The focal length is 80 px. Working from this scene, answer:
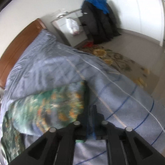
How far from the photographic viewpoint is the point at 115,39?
131.5 cm

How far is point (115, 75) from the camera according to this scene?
0.21 m

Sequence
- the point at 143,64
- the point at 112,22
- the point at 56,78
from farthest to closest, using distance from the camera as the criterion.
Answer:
1. the point at 112,22
2. the point at 143,64
3. the point at 56,78

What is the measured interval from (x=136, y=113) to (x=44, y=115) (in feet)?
0.81

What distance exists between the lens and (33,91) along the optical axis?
36.6 cm

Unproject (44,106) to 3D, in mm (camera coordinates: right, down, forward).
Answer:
(-130, 79, 232)

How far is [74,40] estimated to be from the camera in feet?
4.64

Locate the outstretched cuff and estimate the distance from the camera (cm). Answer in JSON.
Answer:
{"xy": [62, 101], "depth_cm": 21.6}

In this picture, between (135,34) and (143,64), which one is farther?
(135,34)

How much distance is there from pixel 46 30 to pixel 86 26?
82.2 cm

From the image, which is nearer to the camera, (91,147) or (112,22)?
(91,147)

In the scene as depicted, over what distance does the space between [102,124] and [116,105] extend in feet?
0.34

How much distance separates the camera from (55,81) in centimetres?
30.6

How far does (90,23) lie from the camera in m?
1.07

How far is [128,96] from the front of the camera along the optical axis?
155 millimetres

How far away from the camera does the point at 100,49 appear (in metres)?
1.27

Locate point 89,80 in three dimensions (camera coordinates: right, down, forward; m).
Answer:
(0.021, -0.005, 0.229)

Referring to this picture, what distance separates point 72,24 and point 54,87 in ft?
4.58
